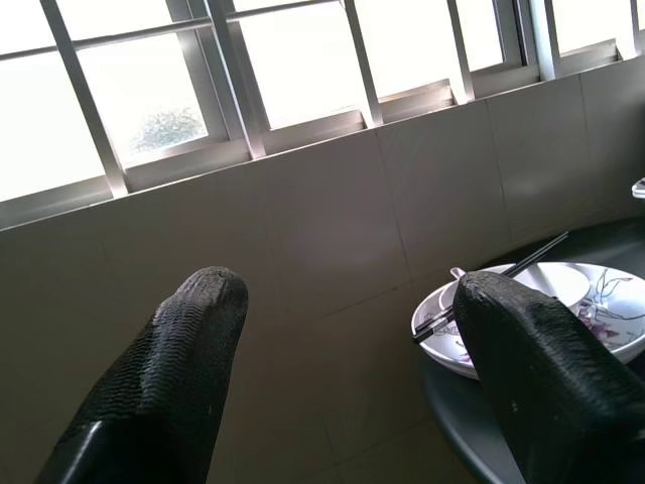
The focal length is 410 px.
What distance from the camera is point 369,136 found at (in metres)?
0.59

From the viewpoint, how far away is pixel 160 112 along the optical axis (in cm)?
60.7

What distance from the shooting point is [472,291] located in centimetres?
8.9

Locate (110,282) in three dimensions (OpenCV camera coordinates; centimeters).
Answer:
(-26.6, 4.9, 51.1)

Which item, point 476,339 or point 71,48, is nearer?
point 476,339

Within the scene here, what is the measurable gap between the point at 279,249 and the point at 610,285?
0.39m

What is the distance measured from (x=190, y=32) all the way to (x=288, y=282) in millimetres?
389

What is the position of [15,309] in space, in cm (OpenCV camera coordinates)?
(-36.4, 7.7, 48.4)

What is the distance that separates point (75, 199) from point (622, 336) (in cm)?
65.0

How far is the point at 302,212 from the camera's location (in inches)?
22.71

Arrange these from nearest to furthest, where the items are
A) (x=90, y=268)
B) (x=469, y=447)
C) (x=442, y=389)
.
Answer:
(x=469, y=447), (x=442, y=389), (x=90, y=268)

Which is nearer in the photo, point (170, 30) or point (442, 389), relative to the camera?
point (442, 389)

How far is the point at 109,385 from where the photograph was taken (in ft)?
0.20

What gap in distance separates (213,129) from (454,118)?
0.37 meters

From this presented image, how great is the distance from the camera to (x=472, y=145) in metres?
0.65

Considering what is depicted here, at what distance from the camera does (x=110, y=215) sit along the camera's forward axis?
1.635 feet

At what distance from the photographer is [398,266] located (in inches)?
25.27

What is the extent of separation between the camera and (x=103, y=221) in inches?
19.56

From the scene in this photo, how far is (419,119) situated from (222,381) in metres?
0.60

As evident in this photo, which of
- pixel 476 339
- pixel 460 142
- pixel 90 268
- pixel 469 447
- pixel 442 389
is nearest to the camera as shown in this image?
pixel 476 339

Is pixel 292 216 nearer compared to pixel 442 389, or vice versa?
pixel 442 389

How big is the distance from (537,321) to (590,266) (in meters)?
0.45

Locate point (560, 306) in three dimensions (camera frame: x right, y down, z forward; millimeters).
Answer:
(43, 11, 74)
